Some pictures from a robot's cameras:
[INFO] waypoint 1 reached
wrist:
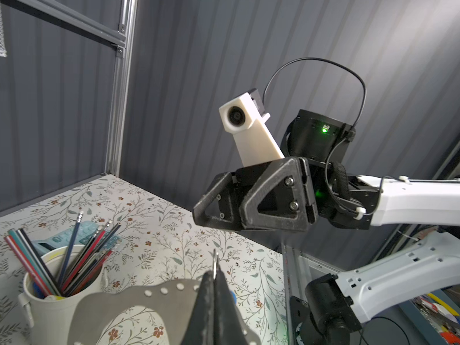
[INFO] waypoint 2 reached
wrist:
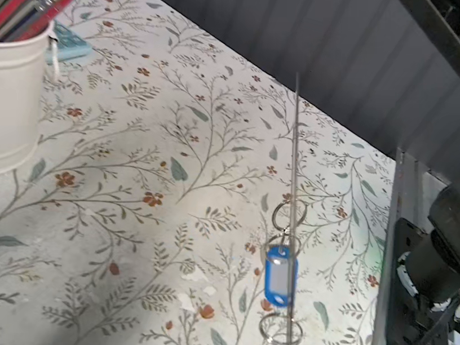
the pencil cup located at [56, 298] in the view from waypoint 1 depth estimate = 23.7 cm.
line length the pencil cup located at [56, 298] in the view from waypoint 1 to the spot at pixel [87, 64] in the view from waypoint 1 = 58.3 cm.
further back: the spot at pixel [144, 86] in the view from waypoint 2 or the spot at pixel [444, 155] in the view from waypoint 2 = The spot at pixel [444, 155] in the view from waypoint 2.
